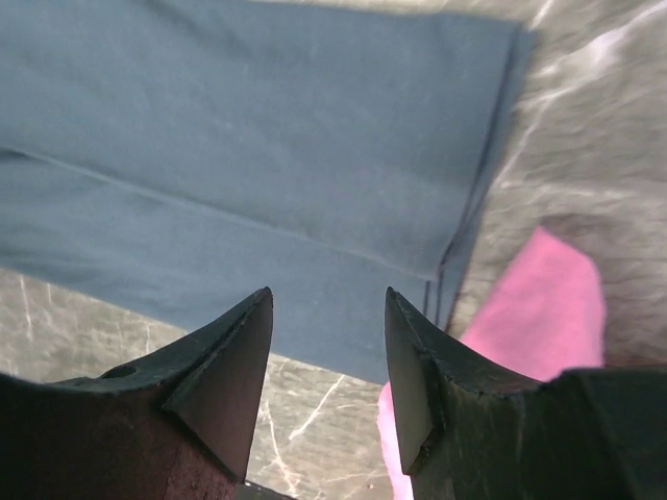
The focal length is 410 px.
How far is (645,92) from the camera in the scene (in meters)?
0.159

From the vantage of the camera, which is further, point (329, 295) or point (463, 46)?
point (329, 295)

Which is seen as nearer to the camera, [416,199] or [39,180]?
[416,199]

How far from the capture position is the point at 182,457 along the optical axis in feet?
0.228

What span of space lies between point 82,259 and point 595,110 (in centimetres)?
34.7

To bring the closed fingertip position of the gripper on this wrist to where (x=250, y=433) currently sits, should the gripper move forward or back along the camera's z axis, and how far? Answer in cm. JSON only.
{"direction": "back", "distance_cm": 3.2}

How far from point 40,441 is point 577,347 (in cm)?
18.4

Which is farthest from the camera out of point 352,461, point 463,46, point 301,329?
point 352,461

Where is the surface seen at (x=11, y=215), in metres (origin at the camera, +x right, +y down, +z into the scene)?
(-0.259, -0.026, 0.318)

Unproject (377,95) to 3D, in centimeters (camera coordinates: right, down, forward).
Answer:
(1.7, -7.1, 19.1)

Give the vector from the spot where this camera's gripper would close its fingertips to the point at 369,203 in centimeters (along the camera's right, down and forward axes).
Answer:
(2.0, -4.2, 7.2)

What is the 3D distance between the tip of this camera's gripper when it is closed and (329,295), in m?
0.110

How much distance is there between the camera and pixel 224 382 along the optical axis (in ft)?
0.300

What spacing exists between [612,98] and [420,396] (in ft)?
0.505

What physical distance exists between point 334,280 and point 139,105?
0.152 m

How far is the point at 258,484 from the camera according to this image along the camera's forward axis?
42.9cm

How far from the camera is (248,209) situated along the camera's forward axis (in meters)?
0.245

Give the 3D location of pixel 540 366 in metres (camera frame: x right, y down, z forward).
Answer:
(0.085, 0.051, 0.174)

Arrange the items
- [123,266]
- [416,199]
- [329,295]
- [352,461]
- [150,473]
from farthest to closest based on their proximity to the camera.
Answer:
[352,461], [123,266], [329,295], [416,199], [150,473]

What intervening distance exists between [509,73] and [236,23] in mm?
127

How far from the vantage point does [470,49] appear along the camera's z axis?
0.170 metres

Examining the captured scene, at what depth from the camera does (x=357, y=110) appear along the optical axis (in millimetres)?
197

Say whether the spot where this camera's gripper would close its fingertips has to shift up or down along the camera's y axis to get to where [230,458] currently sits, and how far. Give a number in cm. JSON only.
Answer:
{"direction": "down", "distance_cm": 3.2}

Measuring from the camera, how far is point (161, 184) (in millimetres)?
258

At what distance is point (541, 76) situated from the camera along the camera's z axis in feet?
0.547

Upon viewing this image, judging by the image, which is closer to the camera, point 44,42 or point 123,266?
point 44,42

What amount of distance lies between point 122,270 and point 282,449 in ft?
0.705
